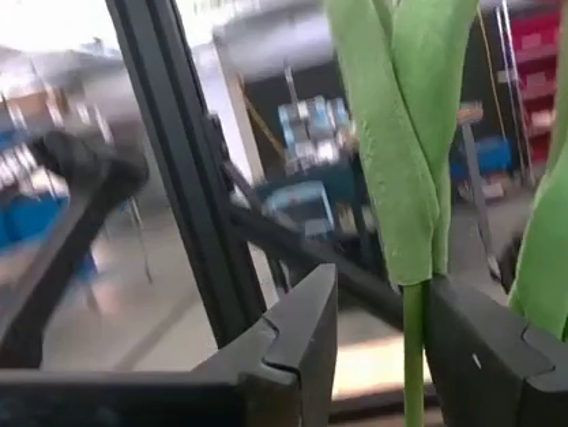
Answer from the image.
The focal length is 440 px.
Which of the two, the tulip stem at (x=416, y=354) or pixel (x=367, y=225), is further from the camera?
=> My answer is pixel (x=367, y=225).
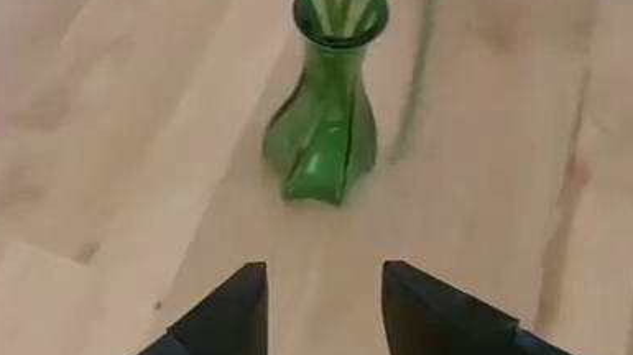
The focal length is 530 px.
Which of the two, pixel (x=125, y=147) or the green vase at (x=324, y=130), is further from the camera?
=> My answer is pixel (x=125, y=147).
